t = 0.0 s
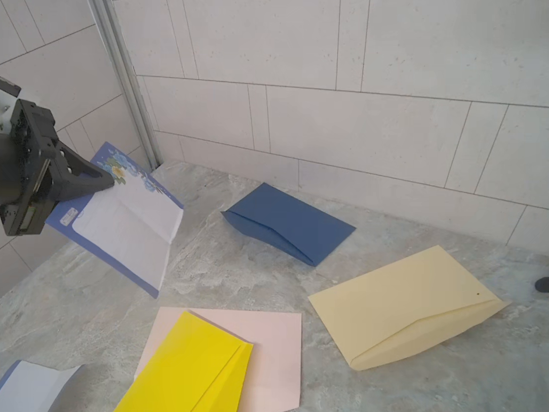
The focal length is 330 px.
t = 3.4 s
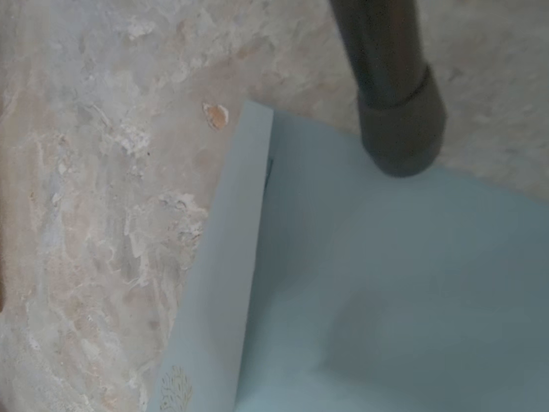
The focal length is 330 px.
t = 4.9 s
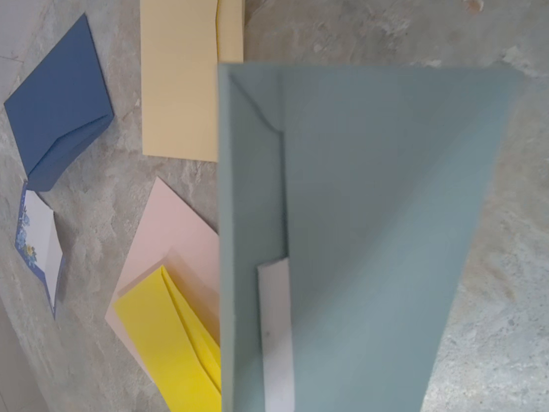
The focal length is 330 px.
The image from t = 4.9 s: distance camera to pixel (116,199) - 390 mm.
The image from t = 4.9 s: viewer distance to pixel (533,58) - 224 mm.
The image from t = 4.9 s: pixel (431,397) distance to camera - 267 mm.
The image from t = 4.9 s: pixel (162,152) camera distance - 347 mm.
